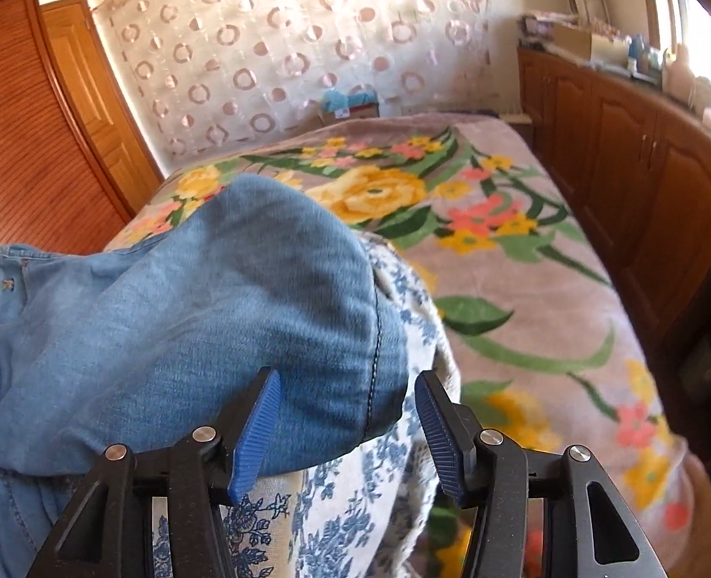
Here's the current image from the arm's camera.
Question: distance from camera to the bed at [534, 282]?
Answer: I'd say 46.1 cm.

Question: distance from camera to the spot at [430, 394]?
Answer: I'd say 9.7 cm.

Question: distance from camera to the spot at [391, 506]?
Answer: I'd say 20.8 cm.

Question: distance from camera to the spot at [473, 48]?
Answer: I'd say 124.6 cm.

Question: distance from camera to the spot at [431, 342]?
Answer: I'd say 36.5 cm.

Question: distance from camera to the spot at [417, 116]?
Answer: I'd say 102.3 cm.

